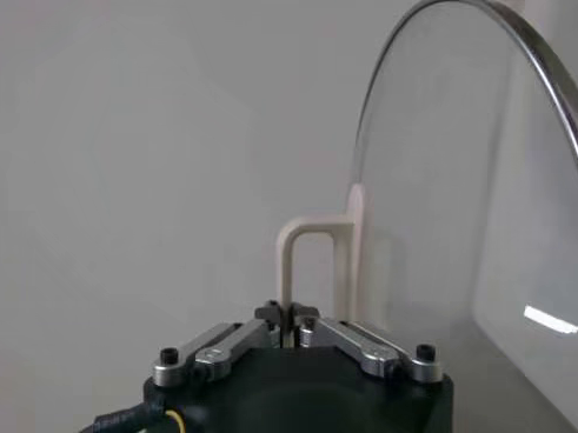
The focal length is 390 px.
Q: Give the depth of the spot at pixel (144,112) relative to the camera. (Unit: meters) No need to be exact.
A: Close to 0.52 m.
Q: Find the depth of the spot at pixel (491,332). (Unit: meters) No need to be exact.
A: The spot at pixel (491,332) sits about 0.55 m away.
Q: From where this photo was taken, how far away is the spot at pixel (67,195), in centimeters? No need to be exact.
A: It's 54 cm away.
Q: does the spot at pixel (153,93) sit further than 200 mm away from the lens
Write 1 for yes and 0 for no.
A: 1
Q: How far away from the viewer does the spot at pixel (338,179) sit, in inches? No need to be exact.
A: 22 in.
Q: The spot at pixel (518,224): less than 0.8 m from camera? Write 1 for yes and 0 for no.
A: 1
